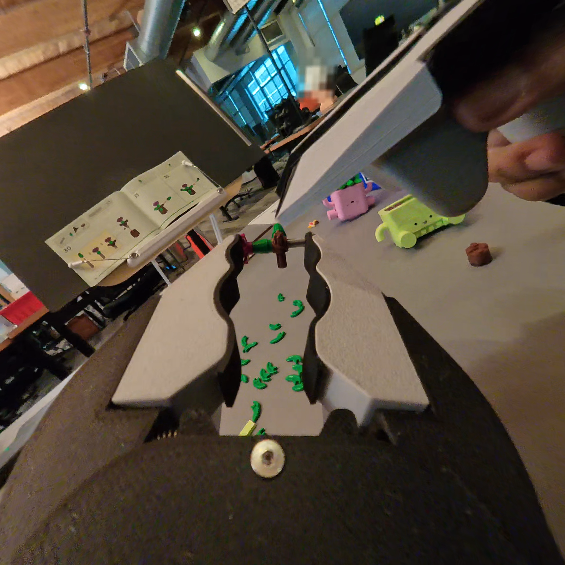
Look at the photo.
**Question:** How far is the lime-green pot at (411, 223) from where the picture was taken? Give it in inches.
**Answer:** Its depth is about 11.7 in.

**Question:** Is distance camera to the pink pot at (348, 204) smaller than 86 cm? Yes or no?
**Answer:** yes

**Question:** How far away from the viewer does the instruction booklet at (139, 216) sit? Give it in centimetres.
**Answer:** I'd estimate 46.7 cm.

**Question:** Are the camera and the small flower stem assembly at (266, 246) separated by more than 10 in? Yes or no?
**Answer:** no

